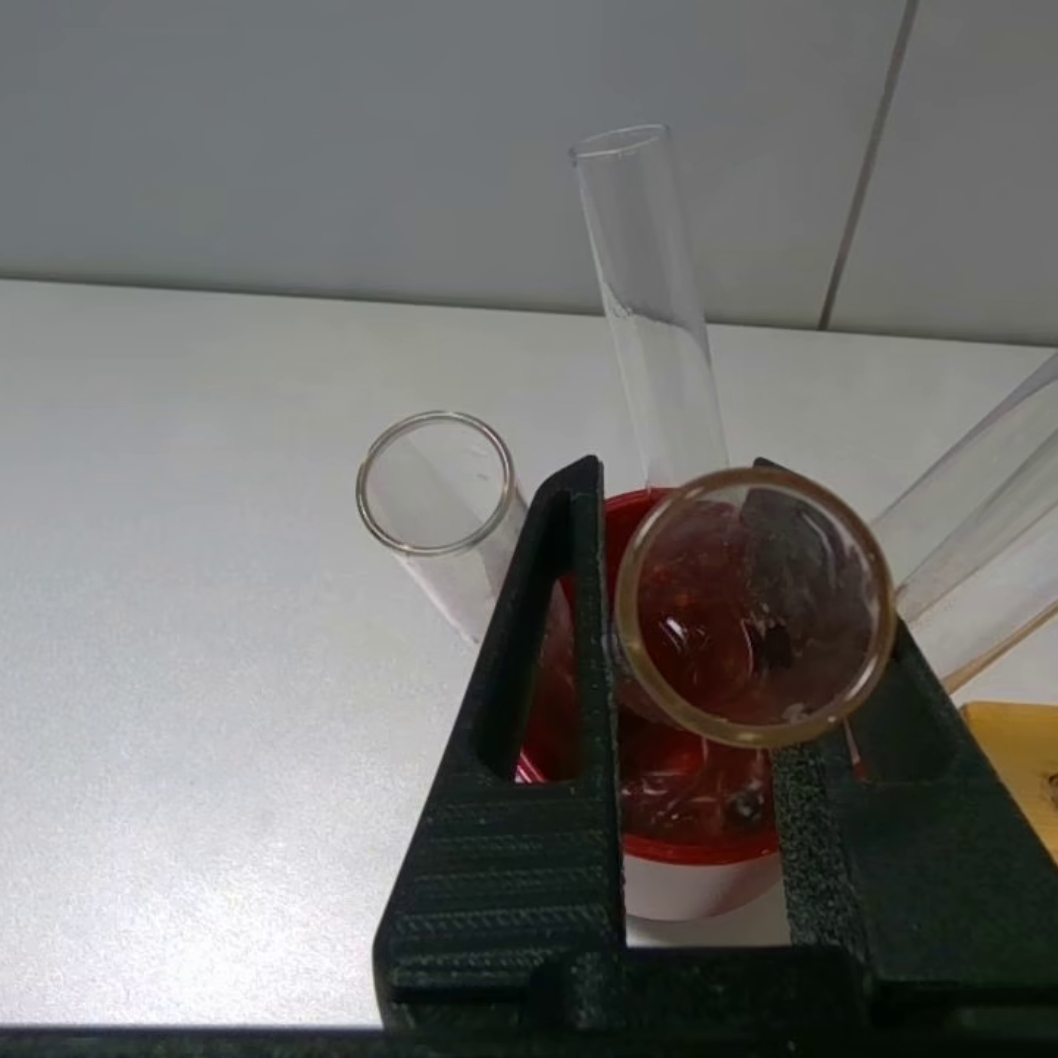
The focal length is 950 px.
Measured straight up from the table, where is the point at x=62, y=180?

4.8 cm

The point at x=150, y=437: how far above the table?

0.0 cm

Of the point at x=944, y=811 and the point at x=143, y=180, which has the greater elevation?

the point at x=944, y=811

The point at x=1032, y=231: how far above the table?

5.2 cm

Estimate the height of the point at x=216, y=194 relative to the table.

4.6 cm

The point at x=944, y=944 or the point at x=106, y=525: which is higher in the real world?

the point at x=944, y=944

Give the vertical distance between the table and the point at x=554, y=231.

3.8 cm

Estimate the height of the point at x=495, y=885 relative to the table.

18.9 cm

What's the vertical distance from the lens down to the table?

26.6 cm

